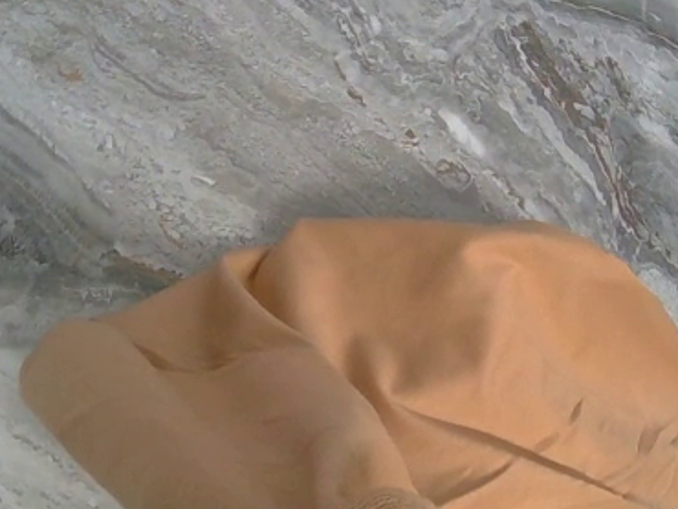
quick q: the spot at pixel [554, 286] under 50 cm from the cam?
Yes
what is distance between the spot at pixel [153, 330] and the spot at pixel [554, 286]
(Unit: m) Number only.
0.17
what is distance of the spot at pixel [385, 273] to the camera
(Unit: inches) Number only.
11
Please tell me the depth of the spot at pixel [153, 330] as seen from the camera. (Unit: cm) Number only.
25
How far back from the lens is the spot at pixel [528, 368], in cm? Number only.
30
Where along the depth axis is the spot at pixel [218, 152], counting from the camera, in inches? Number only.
12
